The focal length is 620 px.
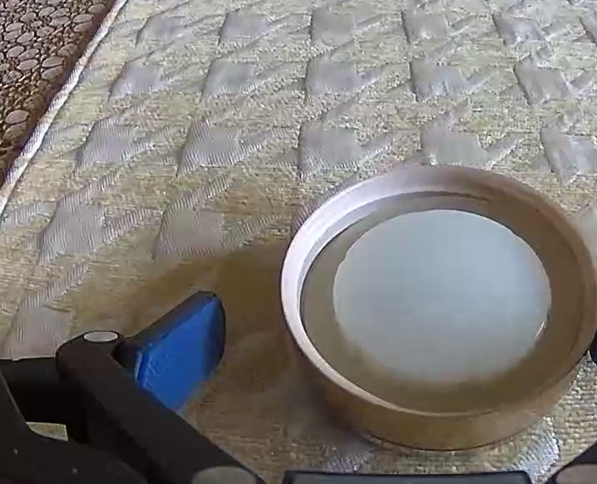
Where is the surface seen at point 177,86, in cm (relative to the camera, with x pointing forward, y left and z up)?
(25.5, 5.2, 6.4)

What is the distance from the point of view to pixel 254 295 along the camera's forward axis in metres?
0.18

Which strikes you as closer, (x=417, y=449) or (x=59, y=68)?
(x=417, y=449)

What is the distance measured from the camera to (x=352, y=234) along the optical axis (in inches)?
5.97

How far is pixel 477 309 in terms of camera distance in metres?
0.13

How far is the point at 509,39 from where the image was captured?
0.25 metres

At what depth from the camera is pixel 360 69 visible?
9.79 inches

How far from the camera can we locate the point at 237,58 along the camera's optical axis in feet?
0.87

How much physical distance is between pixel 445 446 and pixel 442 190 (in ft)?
0.21

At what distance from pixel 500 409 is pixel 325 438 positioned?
46 mm

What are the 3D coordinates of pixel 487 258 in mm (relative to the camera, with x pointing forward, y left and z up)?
(141, -44, -4)

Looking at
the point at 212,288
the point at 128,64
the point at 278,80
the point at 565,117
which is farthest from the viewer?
the point at 128,64

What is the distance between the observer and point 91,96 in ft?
0.85

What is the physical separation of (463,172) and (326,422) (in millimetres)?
71

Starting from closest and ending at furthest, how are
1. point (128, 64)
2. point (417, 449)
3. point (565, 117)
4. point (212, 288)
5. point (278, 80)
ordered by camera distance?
1. point (417, 449)
2. point (212, 288)
3. point (565, 117)
4. point (278, 80)
5. point (128, 64)

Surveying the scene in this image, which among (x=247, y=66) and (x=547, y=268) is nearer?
(x=547, y=268)

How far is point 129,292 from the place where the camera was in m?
0.18

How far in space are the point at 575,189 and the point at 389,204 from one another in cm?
7.5

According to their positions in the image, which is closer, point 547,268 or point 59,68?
point 547,268

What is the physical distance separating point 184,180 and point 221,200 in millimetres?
19

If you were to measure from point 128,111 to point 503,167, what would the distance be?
149 millimetres

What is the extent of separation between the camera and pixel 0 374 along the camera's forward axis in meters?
0.09

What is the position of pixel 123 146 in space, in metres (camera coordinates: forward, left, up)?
(0.231, 0.068, 0.035)
